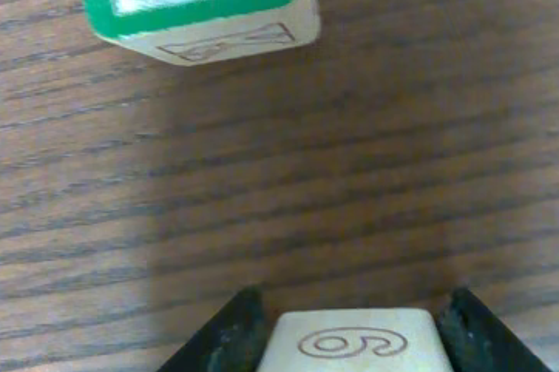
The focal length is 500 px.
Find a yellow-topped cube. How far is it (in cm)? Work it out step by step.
Pixel: (355, 363)
Endpoints: (261, 362), (448, 362)
Size in the image = 448 - 261 = 187 px
Real size ~ 2.8 cm
Distance from the camera = focal length * real size / size in the image = 500 * 2.8 / 187 = 7.5 cm
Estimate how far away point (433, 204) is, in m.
0.097
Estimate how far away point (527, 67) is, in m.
0.096
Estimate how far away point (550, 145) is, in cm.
9.7
